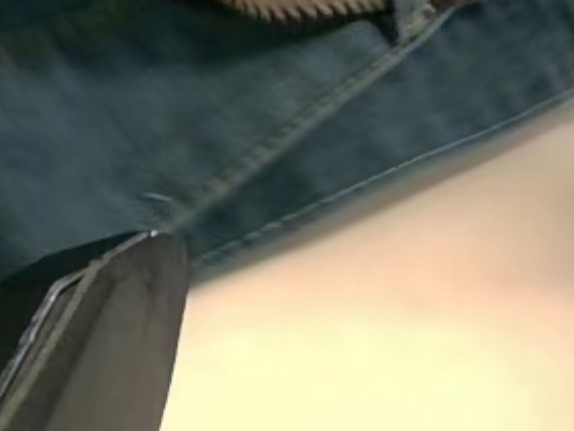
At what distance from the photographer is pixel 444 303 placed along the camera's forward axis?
191mm

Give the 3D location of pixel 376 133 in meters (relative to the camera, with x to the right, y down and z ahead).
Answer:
(0.020, -0.019, 0.181)

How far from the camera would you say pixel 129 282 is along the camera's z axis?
8.1 cm

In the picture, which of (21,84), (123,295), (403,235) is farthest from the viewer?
(403,235)

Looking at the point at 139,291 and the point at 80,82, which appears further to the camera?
the point at 80,82

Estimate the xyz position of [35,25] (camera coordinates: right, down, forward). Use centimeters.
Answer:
(-4.3, -3.2, 14.4)

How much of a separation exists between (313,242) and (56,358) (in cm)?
11.7

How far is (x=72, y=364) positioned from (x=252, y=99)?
0.338ft

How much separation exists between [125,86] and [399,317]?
7.9 centimetres

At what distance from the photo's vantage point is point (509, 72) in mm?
207

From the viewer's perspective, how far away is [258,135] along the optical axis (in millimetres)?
163

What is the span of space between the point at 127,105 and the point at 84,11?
0.058ft

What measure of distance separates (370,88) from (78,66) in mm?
64

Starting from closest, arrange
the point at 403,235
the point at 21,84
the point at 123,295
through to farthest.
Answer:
the point at 123,295, the point at 21,84, the point at 403,235

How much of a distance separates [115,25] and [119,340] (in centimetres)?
8.9

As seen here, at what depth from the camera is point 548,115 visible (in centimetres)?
22.4

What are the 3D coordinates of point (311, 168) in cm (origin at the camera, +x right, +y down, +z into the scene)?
(0.5, -1.0, 17.1)

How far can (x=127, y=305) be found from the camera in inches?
3.16

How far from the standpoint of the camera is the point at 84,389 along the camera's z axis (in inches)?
2.70

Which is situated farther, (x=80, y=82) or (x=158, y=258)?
(x=80, y=82)

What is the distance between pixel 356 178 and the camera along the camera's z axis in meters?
0.178

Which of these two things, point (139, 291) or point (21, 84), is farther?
point (21, 84)

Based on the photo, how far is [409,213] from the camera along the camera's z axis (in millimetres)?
196
